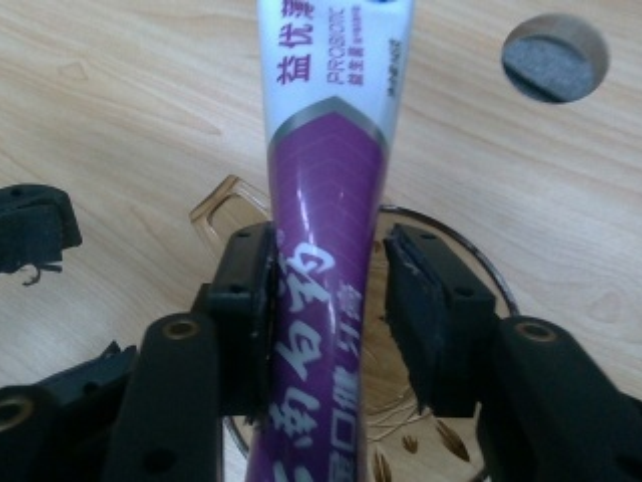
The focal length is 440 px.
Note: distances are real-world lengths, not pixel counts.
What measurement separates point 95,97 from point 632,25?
288 mm

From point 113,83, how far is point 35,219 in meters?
0.166

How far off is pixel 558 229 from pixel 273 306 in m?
0.175

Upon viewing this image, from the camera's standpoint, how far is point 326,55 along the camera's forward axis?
90mm

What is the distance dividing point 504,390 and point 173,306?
0.599 feet

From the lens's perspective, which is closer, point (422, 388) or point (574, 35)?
point (422, 388)

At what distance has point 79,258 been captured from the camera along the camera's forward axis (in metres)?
0.226

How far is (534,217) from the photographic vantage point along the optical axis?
0.214 meters

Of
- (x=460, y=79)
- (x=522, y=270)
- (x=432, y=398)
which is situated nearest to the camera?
(x=432, y=398)

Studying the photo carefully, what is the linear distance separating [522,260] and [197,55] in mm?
204

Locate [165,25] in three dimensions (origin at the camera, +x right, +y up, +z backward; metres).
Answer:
(-0.092, 0.127, -0.250)

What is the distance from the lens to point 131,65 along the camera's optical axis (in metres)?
0.246

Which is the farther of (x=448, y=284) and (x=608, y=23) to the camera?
(x=608, y=23)

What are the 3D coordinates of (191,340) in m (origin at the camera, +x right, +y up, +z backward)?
(-0.020, -0.015, -0.066)

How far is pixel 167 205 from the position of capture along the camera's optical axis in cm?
22.8

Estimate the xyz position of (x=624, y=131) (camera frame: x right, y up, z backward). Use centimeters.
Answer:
(14.5, 5.2, -21.9)

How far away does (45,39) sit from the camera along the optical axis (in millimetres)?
254

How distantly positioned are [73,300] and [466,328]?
0.704ft

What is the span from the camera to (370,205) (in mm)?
90

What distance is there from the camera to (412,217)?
0.716 ft

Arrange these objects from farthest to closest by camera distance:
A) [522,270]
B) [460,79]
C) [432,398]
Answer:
[460,79]
[522,270]
[432,398]

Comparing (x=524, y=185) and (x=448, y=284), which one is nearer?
(x=448, y=284)

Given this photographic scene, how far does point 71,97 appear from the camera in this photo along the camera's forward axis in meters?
0.245
